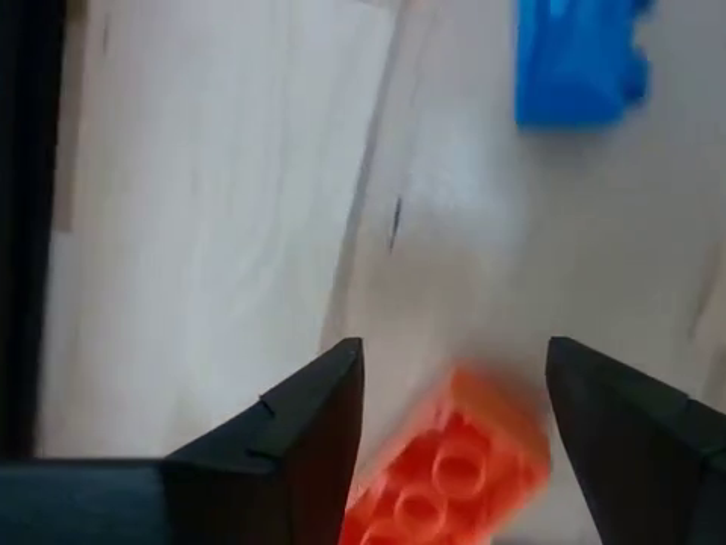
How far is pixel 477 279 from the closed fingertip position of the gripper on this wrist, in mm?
25

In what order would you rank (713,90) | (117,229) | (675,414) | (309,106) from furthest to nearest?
(117,229)
(309,106)
(713,90)
(675,414)

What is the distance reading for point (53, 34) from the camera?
13.9cm

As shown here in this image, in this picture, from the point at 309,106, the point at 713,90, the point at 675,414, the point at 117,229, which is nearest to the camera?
the point at 675,414

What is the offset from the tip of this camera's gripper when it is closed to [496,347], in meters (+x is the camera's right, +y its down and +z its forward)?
(0.015, 0.000, 0.018)

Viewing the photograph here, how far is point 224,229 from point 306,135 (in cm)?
3.6

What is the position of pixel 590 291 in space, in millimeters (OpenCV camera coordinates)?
(56, 5, 116)

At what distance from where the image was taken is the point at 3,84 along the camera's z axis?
137 millimetres

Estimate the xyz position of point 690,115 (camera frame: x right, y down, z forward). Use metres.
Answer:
(0.072, -0.035, 0.101)

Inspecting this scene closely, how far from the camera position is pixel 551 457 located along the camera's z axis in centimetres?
12.7

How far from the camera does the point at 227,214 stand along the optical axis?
0.457 ft

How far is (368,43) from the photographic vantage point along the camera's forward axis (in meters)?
0.118

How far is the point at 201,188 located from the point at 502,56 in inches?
3.39

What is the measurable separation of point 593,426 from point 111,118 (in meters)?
0.144

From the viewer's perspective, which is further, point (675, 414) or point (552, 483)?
point (552, 483)

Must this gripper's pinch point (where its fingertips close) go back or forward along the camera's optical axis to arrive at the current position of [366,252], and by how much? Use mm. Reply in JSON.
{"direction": "forward", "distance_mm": 22}

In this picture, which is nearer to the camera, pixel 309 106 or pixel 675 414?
pixel 675 414

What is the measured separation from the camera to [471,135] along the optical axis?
0.380 feet

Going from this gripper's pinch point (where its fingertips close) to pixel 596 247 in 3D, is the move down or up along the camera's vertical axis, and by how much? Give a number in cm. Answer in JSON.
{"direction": "up", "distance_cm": 2.6}

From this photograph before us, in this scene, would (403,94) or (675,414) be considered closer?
(675,414)

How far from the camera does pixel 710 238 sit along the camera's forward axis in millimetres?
105

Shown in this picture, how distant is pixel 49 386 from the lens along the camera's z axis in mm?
173

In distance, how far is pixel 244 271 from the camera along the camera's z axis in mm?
142

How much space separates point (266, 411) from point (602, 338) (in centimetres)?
8.7

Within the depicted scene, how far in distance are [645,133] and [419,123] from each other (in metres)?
0.052

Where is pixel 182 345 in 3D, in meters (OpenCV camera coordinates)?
(-0.054, 0.022, 0.154)
